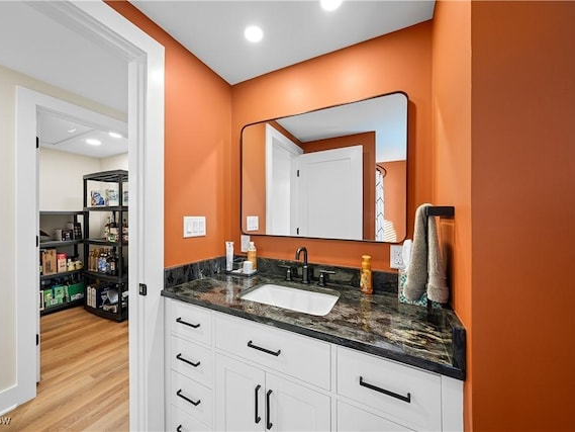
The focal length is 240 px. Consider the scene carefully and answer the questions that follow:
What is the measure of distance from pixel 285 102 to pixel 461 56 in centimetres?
108

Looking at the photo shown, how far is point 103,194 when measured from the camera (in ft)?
11.4

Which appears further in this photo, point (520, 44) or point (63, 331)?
point (63, 331)

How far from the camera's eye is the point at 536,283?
0.58 metres

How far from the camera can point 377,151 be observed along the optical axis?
138 centimetres

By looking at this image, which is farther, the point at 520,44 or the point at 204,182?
the point at 204,182

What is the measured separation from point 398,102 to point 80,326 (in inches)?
150

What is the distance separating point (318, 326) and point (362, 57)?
1.44 m

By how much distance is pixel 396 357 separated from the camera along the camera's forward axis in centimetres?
74

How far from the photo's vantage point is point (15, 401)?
5.11ft

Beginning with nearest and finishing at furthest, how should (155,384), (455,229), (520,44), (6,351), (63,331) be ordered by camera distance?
(520,44) < (455,229) < (155,384) < (6,351) < (63,331)

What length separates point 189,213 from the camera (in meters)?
1.48

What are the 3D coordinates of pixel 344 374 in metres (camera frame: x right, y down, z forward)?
(0.19, 0.54, 0.84)

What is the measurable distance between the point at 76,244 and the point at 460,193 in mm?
4465

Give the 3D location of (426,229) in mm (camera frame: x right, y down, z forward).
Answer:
(499, 47, 900)

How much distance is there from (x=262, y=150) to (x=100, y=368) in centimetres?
226

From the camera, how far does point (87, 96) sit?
199 centimetres

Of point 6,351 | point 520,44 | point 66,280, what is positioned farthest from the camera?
point 66,280

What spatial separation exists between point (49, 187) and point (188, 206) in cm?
332

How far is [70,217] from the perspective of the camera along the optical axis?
3.55 meters

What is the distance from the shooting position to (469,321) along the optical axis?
633 mm

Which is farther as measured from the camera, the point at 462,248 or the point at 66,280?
the point at 66,280

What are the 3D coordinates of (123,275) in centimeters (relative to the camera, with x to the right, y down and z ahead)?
(-202, 73, 291)
